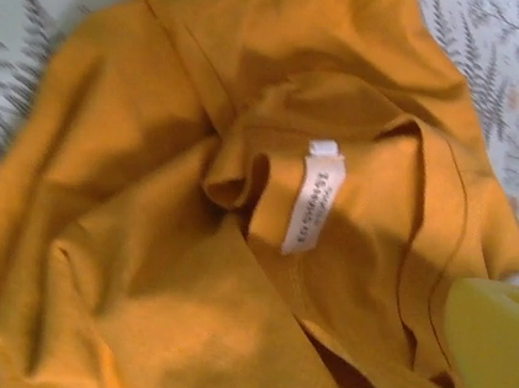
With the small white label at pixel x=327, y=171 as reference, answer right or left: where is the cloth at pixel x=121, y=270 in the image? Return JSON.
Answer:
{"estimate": "left"}
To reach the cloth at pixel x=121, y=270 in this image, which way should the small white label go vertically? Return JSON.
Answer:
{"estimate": "down"}
